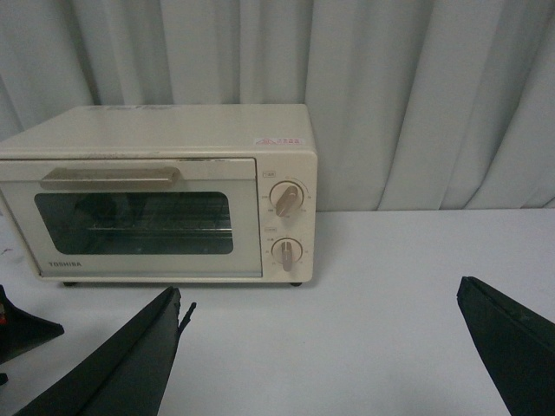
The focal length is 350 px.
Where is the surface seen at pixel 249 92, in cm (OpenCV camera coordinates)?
(-4.3, -17.9, 51.3)

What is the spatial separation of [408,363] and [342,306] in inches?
4.03

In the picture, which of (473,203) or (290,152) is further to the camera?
(473,203)

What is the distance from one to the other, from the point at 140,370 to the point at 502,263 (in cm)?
57.6

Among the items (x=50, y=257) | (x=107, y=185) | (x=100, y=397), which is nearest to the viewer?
(x=100, y=397)

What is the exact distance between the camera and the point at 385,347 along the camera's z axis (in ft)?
1.279

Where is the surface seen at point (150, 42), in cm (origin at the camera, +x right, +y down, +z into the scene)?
(-18.1, -24.0, 48.5)

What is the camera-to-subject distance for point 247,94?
51.4cm

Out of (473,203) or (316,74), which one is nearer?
(316,74)

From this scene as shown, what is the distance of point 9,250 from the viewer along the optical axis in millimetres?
552

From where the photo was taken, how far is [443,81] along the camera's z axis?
1.582 feet

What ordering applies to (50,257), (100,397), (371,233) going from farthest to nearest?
(371,233)
(50,257)
(100,397)

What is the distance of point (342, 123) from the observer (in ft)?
1.780

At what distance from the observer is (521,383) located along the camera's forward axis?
0.079 meters

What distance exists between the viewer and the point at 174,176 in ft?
1.147

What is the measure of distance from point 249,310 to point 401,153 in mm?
345

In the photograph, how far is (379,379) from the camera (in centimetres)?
35.7

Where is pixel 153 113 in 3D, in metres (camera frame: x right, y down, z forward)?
(-0.173, -0.136, 0.477)

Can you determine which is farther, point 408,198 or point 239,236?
point 408,198

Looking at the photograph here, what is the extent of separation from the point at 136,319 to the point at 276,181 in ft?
0.949

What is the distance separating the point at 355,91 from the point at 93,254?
0.428 m

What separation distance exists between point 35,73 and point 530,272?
768mm

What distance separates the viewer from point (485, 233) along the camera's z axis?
58.5 cm
